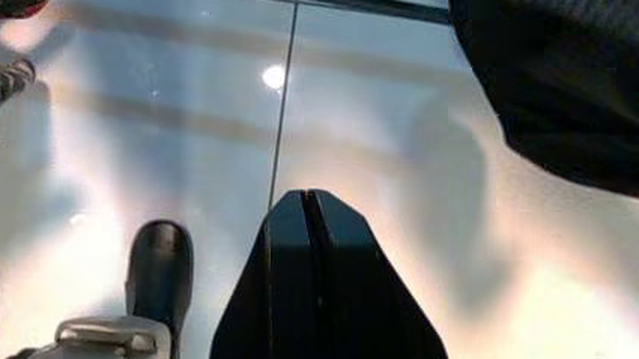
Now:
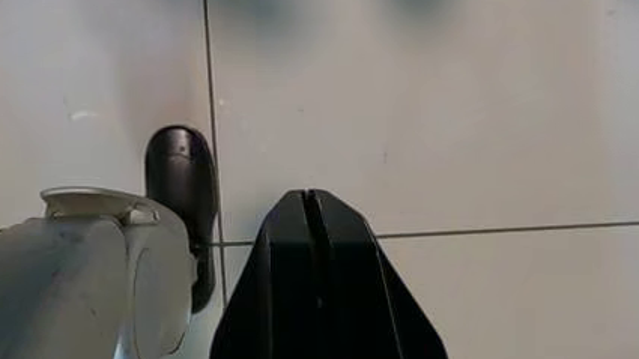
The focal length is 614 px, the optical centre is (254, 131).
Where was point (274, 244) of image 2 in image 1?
on the gripper
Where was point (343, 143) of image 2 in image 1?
out of view
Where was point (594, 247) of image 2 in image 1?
out of view
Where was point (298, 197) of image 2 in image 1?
on the gripper
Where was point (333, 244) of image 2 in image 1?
on the gripper
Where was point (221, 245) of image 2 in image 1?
out of view
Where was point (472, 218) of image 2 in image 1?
out of view
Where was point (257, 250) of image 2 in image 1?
on the gripper
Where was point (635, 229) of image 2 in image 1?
out of view
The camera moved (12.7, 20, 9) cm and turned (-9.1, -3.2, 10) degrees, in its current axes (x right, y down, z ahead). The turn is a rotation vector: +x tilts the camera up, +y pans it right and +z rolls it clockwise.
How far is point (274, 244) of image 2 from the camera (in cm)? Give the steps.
Same point in image 1: it moves with the camera, so can't triangulate
Depth by eye: about 8.8 cm
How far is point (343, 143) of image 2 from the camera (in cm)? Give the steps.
Same point in image 1: out of view, so can't triangulate
Depth by eye: about 63.9 cm
